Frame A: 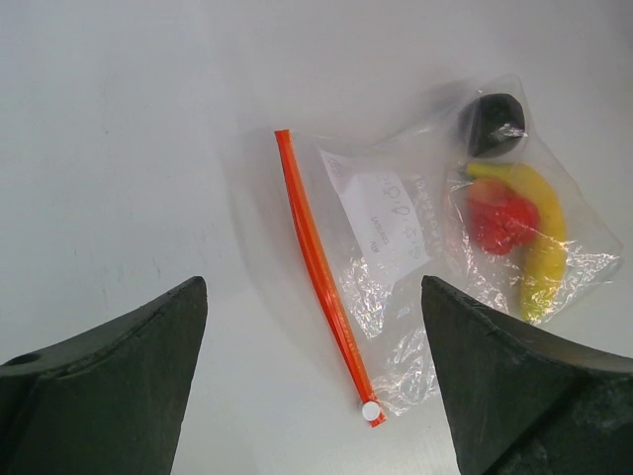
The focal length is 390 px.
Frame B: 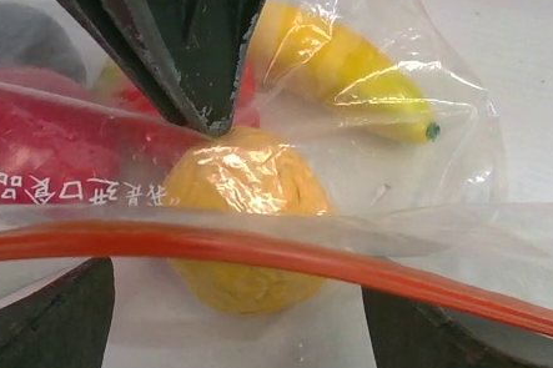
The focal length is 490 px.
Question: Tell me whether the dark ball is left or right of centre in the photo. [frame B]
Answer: Left.

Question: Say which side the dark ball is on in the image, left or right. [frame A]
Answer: Right.

